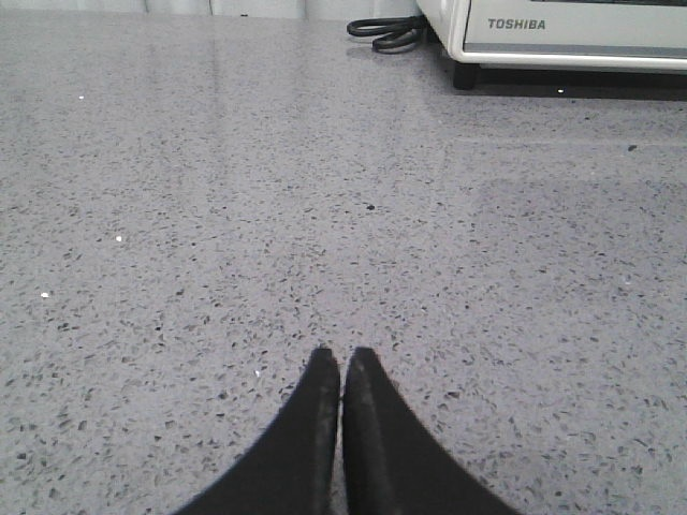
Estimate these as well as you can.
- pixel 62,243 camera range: 9 inches
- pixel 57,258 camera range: 9 inches
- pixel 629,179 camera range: 12 inches
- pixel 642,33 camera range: 15 inches
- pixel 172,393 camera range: 6 inches
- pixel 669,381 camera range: 7 inches
